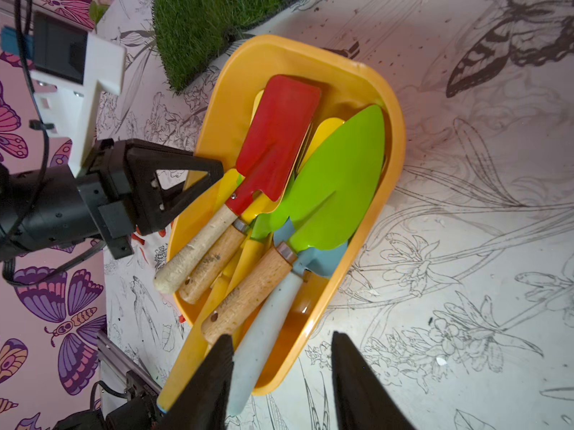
- Tell me which of point (154, 219) and point (316, 321) sits nearer to the lens. Answer in JSON.
- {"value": "point (316, 321)"}
- Tell me which of point (359, 356) and point (80, 173) sits nearer to the lens. Answer in JSON.
- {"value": "point (359, 356)"}
- What is the depth value of point (478, 144), in cm? No need to be exact. Answer in JSON.
- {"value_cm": 15}
- From the camera, how far is point (31, 192), in cm? No need to be exact. Answer in JSON.
- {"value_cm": 16}
- How far does point (560, 297) lie from the point of view of this shot, in cm? No need to be exact. Answer in JSON.
- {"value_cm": 14}
- Find the distance between point (316, 321) and point (478, 144). Give it in cm. No need to be exact. Answer in JSON.
- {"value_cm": 15}
